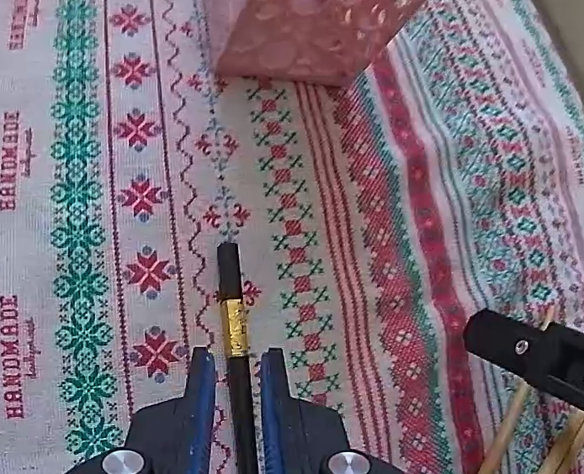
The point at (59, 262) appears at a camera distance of 15 centimetres.
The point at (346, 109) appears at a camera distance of 22 centimetres.
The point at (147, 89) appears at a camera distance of 18 centimetres.
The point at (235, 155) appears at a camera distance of 19 centimetres.
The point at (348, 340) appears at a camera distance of 18 centimetres.
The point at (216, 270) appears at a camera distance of 17 centimetres.
